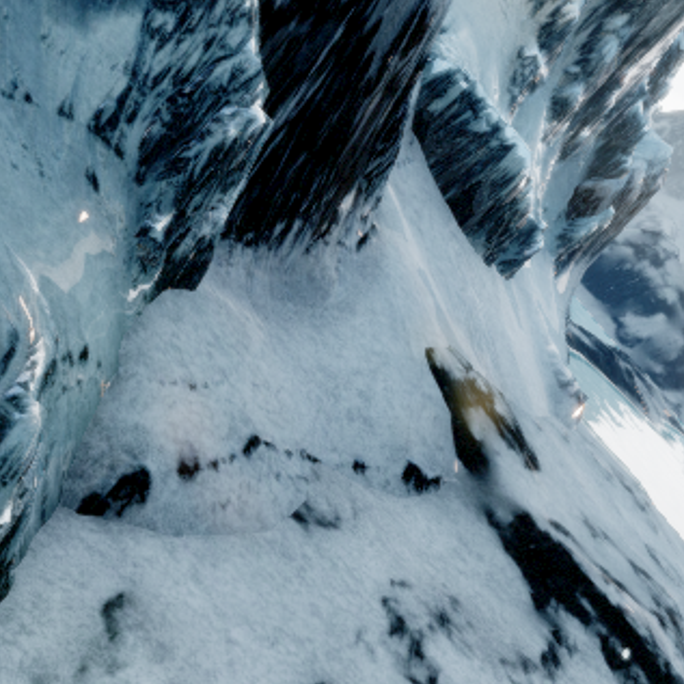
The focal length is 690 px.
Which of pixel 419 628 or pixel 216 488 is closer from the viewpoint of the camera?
pixel 216 488

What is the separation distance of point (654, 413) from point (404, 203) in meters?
25.1

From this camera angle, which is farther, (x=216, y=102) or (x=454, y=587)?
(x=454, y=587)

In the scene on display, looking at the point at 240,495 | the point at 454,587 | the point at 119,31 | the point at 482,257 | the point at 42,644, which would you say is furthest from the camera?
the point at 482,257

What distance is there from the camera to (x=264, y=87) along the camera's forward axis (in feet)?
14.9

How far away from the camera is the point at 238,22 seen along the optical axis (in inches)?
166

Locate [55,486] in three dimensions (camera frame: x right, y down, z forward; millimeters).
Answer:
(-1455, 750, 3475)

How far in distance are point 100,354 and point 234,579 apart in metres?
1.55

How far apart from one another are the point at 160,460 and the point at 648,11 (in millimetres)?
15457

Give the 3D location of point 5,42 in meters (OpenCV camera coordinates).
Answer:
(-1.50, -1.31, 3.27)

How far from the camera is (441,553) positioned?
6.03m

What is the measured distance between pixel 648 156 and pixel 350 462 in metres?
17.1

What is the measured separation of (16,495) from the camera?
271cm

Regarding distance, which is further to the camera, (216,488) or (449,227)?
(449,227)

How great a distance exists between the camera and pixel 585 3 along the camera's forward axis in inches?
557

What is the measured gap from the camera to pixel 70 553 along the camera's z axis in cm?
342

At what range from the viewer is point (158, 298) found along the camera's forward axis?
440 centimetres

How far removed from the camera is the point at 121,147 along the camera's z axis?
12.5 feet

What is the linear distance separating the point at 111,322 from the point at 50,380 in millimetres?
707

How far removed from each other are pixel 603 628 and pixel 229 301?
492 cm

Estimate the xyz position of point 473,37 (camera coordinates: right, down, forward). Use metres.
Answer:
(2.24, -5.06, 12.24)

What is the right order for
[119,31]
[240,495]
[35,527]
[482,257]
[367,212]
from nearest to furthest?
1. [35,527]
2. [119,31]
3. [240,495]
4. [367,212]
5. [482,257]

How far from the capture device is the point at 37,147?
11.0 ft
